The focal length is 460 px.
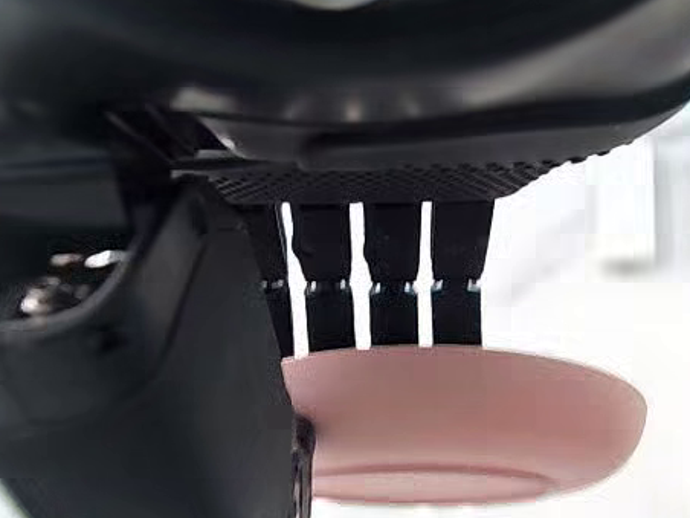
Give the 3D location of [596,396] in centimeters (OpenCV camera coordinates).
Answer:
(6.6, 3.6, 11.4)

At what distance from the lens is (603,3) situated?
0.150 feet

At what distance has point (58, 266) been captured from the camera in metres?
0.057

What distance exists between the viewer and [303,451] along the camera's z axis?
0.099m

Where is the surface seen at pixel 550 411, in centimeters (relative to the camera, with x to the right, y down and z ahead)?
(5.2, 3.9, 11.1)

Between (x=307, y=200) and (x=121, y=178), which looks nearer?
(x=121, y=178)

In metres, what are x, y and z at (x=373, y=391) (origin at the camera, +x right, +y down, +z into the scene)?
(0.007, 0.032, 0.109)

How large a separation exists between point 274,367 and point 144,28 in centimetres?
5.1

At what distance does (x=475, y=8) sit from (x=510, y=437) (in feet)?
0.326

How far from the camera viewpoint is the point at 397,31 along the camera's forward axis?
0.155ft

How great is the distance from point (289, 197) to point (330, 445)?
6.0 centimetres

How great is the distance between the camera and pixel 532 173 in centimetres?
7.6

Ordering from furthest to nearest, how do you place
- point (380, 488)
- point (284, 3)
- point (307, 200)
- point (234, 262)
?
point (380, 488) > point (307, 200) > point (234, 262) > point (284, 3)

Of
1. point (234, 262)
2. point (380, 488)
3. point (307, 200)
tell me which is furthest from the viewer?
point (380, 488)

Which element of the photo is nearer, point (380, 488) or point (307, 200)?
point (307, 200)

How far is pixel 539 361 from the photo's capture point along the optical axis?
110mm

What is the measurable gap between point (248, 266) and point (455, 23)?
0.043 metres

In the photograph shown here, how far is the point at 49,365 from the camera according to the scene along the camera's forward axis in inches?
2.00

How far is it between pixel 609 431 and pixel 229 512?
99 mm

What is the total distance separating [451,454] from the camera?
4.41 inches

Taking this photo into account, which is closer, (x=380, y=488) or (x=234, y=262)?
(x=234, y=262)

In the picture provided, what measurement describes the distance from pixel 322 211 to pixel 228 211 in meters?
0.047

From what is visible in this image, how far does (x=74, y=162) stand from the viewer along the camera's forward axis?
0.053m
